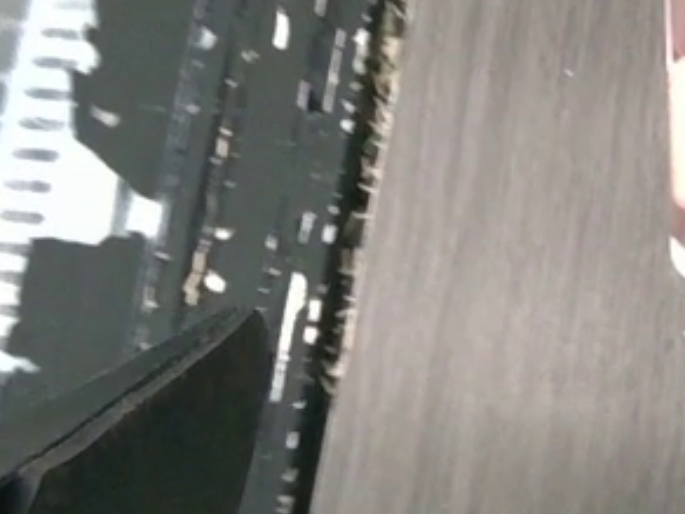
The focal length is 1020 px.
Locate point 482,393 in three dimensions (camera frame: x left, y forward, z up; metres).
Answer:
(-0.044, 0.314, -0.042)

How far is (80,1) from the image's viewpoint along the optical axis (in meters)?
0.381

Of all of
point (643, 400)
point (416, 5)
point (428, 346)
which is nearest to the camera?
point (643, 400)

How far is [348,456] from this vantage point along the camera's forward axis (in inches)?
12.79

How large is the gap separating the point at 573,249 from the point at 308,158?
94 mm

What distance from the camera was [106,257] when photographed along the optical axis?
14.18 inches

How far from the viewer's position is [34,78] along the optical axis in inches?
15.00

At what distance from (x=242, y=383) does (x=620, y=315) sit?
0.184m

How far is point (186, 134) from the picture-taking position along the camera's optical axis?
1.182 ft

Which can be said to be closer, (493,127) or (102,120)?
(493,127)

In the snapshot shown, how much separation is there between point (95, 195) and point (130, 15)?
65mm

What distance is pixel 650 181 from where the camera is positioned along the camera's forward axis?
307 mm

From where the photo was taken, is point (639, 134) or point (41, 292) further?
point (41, 292)

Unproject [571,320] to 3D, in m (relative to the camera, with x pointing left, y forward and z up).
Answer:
(-0.071, 0.308, -0.020)

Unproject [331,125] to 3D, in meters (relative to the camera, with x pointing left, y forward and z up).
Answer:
(0.002, 0.346, 0.044)

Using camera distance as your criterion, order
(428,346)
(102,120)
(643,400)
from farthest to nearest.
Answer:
(102,120) → (428,346) → (643,400)

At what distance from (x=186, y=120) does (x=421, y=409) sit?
128 millimetres

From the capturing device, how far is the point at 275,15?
0.359 meters

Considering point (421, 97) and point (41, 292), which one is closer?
point (421, 97)

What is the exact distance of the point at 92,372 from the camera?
0.354 metres

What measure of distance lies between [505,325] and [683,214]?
0.092 metres

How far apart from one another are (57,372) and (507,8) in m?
0.190

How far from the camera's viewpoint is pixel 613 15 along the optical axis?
1.050 feet
